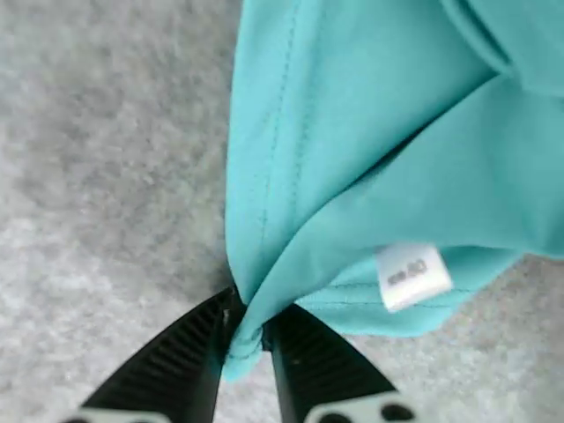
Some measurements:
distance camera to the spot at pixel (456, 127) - 4.0in
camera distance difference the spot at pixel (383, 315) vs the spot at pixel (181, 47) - 1.5in
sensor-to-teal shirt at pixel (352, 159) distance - 4.0in
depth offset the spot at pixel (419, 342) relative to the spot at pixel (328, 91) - 1.9in
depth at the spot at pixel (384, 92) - 3.8in
